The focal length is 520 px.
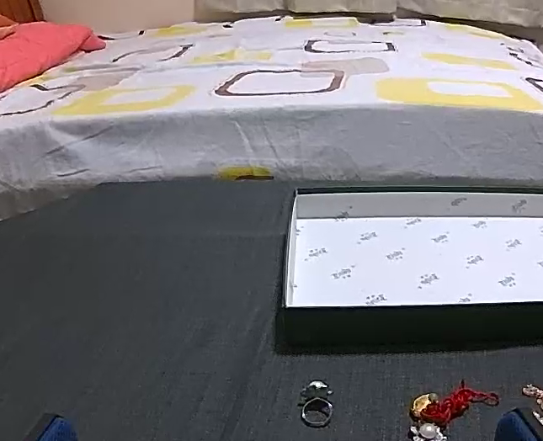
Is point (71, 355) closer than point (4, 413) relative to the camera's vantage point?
No

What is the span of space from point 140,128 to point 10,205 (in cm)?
28.1

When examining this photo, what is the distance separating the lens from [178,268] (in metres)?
0.490

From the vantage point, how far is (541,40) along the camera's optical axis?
1.845 meters

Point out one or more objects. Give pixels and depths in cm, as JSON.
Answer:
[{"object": "shallow box", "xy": [473, 316], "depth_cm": 34.7}, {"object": "dark tablecloth", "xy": [112, 350], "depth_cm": 38.2}]

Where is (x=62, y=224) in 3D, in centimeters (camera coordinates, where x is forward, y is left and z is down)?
(61.3, 26.2, 0.1)

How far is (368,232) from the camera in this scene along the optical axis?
516 millimetres

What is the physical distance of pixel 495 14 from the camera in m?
1.778

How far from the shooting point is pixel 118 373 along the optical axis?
1.175 ft

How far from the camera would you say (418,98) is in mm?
736

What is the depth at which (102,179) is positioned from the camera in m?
0.781

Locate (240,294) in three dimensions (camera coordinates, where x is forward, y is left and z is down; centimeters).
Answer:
(44.2, 2.7, 6.3)

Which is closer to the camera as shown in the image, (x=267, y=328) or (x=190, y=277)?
(x=267, y=328)

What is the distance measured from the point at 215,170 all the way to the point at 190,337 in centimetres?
39.7

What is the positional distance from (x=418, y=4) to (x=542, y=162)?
1.421 metres

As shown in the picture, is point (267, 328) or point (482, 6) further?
point (482, 6)

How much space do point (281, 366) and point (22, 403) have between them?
0.640 feet

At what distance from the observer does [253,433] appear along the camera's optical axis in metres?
0.301
